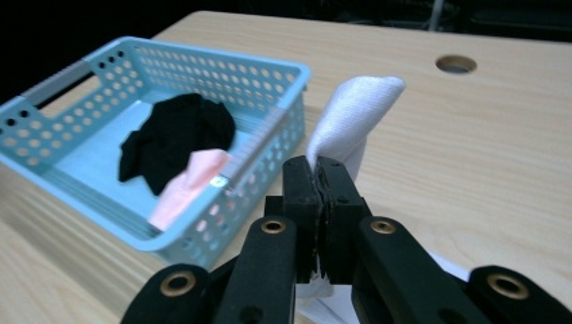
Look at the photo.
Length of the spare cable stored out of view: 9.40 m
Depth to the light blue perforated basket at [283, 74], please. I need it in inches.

11.6 inches

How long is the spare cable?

The spare cable is 9.40 m long.

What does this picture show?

A black gripper is holding a white cloth over a light wood-grain table, next to a light blue basket with other cloths in it.

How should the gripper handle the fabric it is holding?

Keep a firm pinch on it and lift it slowly so it doesn't slip or snag.

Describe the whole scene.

A light wood-grain table fills most of the view, with a round hole in its surface toward the back. On the left is a light blue perforated basket holding a black cloth and a pink cloth. In front, a black two-fingered gripper pinches a white cloth.

